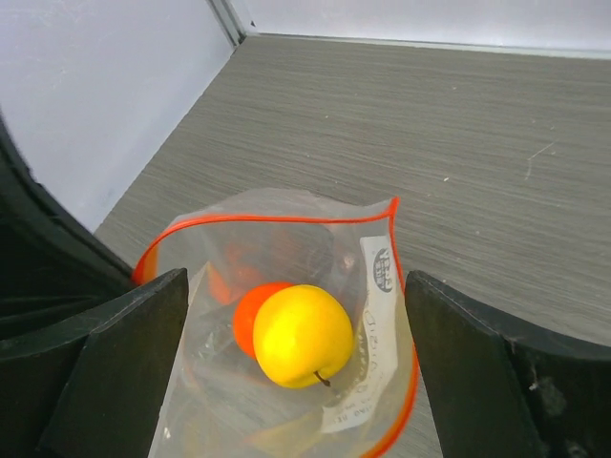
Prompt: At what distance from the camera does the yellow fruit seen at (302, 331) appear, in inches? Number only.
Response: 11

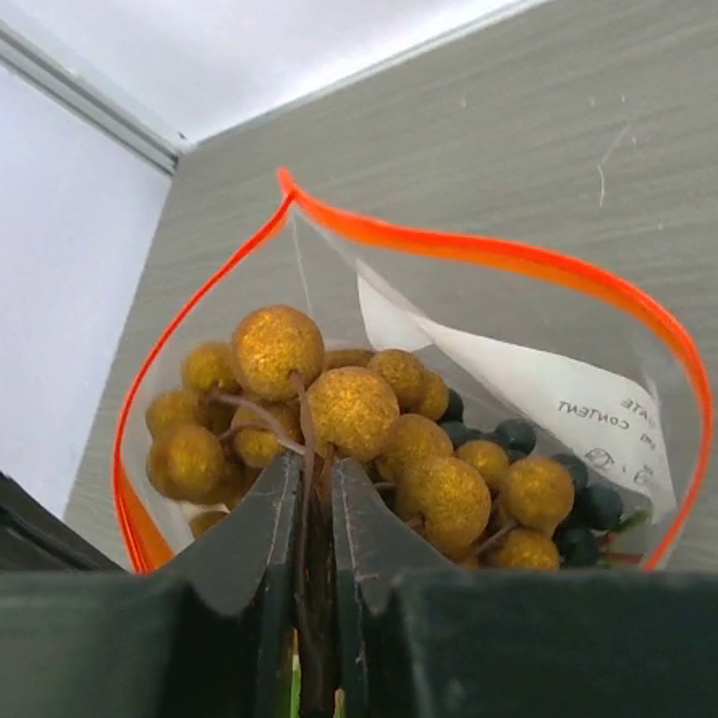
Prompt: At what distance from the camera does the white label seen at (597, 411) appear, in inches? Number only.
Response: 8

